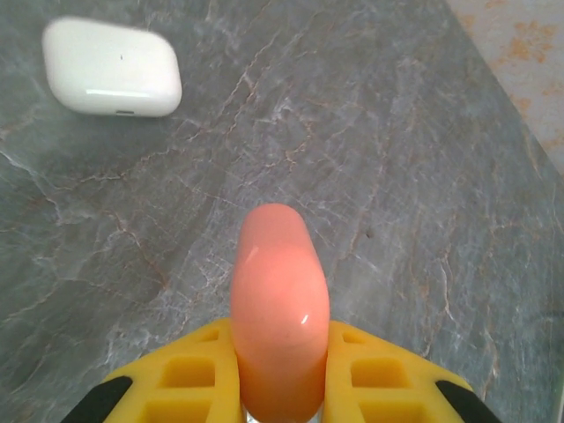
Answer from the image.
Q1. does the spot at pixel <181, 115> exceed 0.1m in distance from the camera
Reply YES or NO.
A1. YES

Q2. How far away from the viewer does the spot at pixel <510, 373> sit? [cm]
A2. approx. 27.7cm

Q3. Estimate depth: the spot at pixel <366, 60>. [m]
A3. approx. 0.302m

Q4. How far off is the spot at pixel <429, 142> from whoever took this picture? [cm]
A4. approx. 31.5cm

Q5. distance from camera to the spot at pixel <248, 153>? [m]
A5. approx. 0.208m

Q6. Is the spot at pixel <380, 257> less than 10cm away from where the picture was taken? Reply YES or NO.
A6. NO

